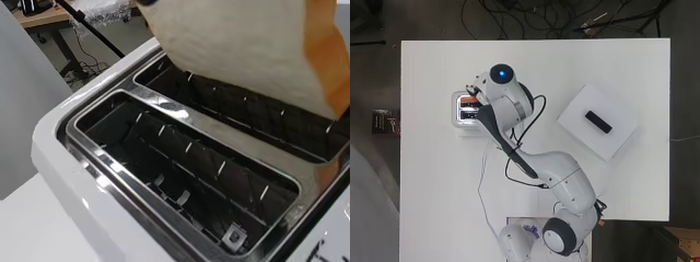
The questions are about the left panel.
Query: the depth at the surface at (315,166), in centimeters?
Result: The camera is separated from the surface at (315,166) by 12.8 cm.
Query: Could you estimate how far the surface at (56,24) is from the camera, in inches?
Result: The surface at (56,24) appears at a camera distance of 78.6 in.
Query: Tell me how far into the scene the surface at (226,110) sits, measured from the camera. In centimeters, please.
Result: Seen from the camera, the surface at (226,110) lies at a depth of 22.6 cm.
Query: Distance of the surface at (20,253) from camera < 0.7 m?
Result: yes
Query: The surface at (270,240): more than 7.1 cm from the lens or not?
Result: yes
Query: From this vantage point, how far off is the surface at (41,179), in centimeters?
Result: The camera is separated from the surface at (41,179) by 58.3 cm.
